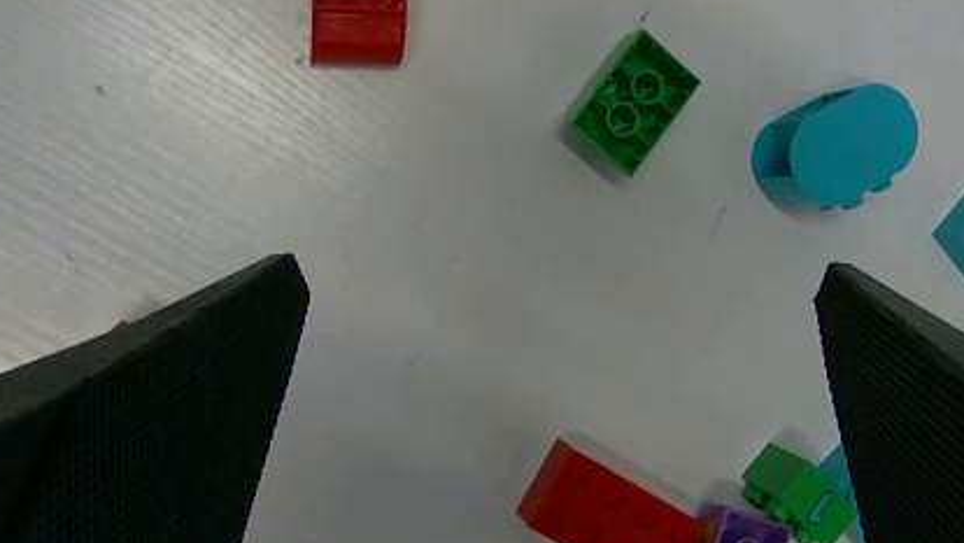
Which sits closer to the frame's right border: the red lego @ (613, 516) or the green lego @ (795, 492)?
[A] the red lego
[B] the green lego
B
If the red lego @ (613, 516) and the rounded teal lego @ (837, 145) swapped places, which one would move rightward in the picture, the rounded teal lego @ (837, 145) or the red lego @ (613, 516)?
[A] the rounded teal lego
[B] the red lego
B
